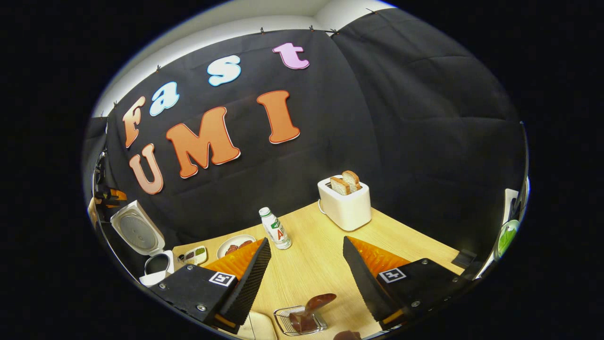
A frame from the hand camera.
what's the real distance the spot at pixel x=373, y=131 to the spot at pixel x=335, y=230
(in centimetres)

72.6

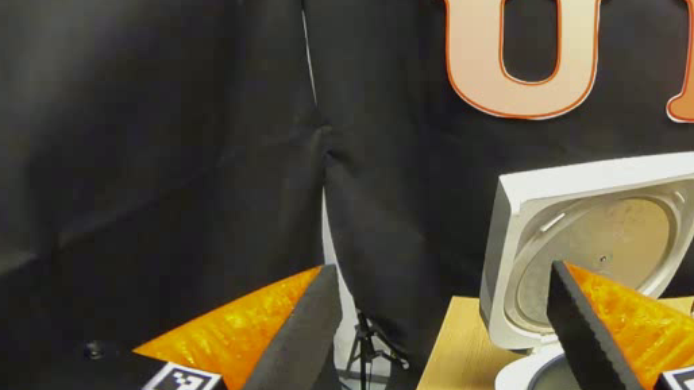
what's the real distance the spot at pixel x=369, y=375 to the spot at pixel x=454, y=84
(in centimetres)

98.8

